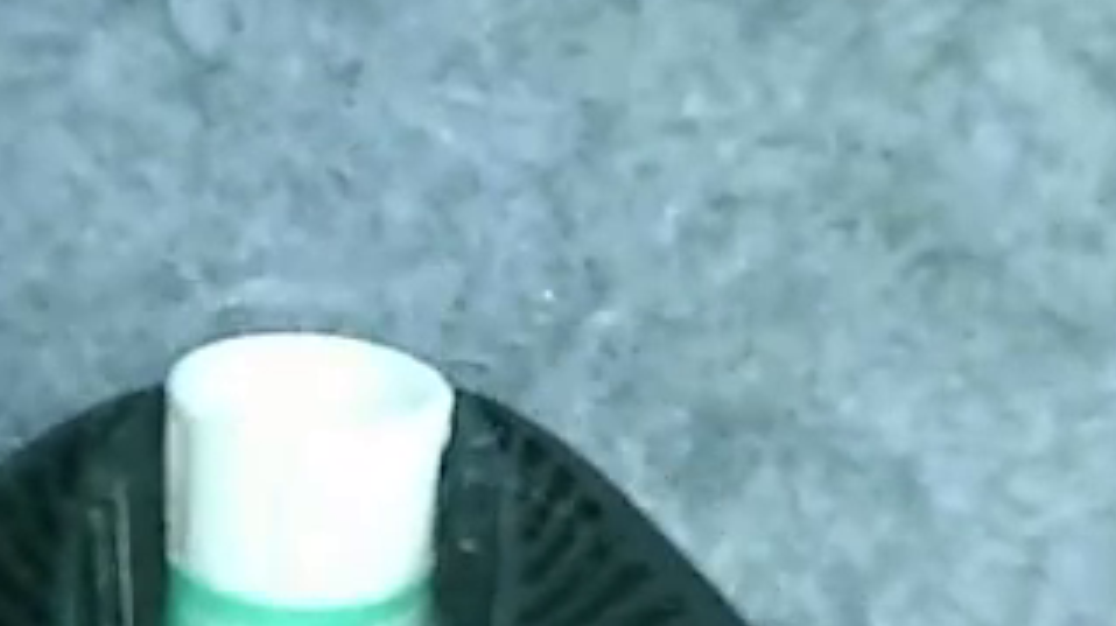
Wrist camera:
How much jaw opening does the white cap require?
(A) 8.0cm (B) 3.9cm (C) 16.3cm (D) 1.9cm
Answer:
(D)
